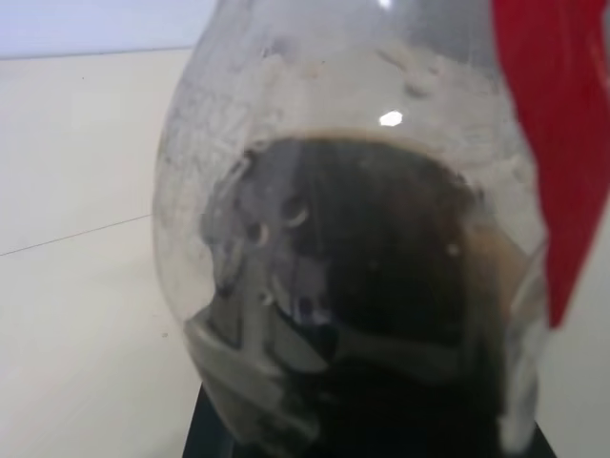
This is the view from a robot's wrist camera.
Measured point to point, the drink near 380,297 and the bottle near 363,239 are 2.2 centimeters apart.
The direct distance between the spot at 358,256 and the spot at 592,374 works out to 13.0 centimeters.
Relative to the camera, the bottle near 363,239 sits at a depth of 11.8 centimeters.
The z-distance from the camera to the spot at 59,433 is 12.8 centimeters.
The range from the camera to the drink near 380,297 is 10.3 centimeters.
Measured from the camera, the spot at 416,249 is 11.7 centimeters away.
